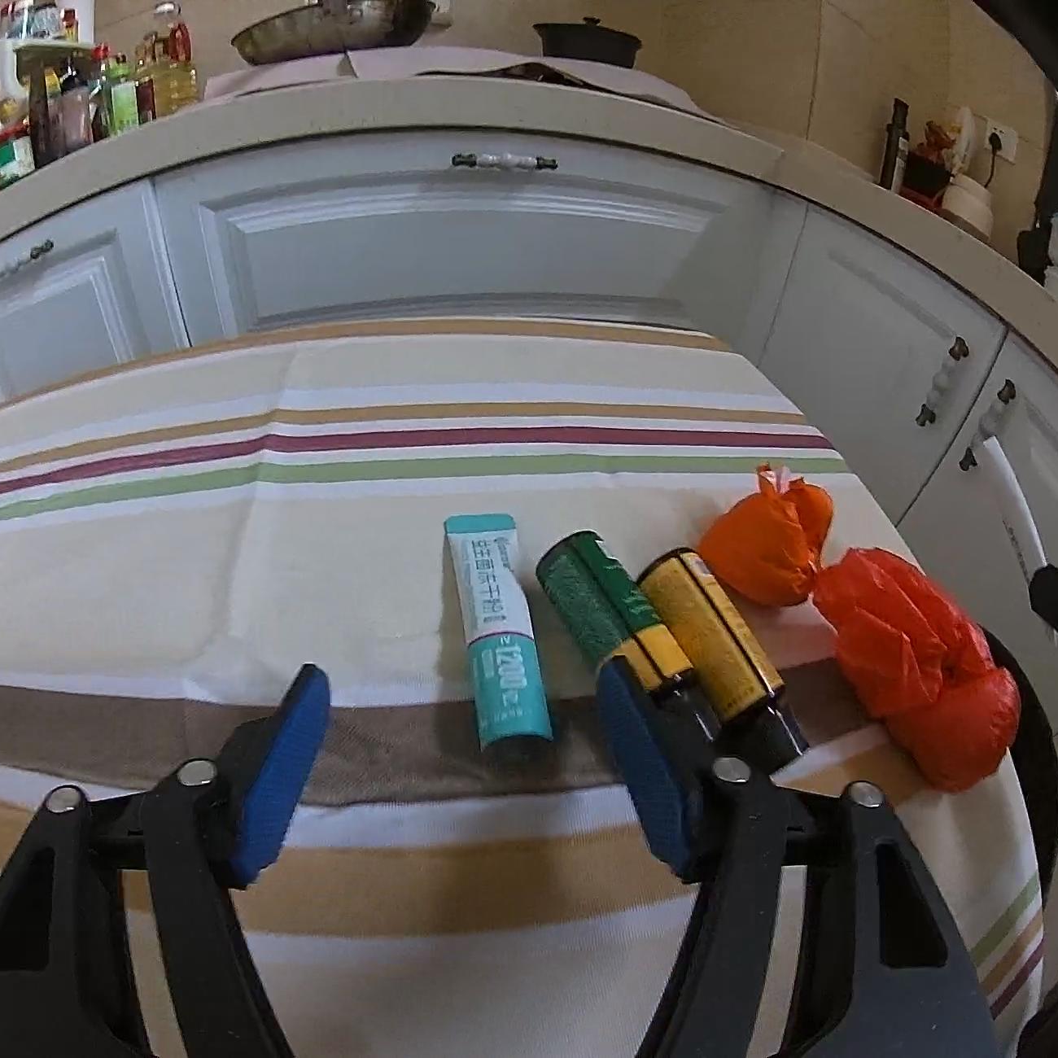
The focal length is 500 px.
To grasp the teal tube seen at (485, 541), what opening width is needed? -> Roughly 1.8 centimetres.
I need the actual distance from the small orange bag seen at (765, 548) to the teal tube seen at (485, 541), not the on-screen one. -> Best guess: 9.0 centimetres.
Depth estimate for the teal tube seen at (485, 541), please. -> 16.2 centimetres.
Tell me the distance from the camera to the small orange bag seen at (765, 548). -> The depth is 13.3 centimetres.
